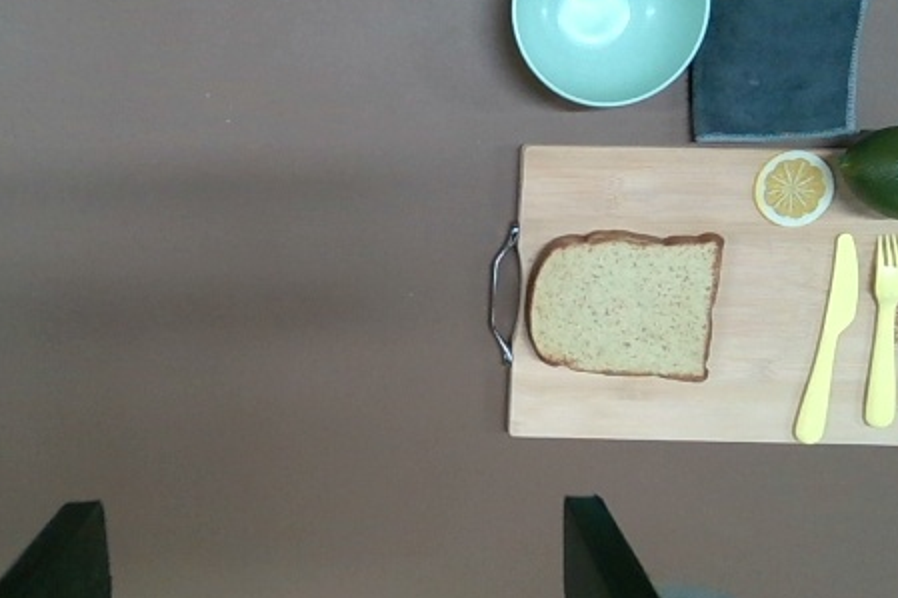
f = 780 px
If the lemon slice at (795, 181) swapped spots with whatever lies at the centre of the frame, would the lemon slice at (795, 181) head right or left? left
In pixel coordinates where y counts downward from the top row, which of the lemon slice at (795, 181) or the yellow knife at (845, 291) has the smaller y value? the lemon slice
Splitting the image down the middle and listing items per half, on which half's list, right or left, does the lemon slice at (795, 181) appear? right
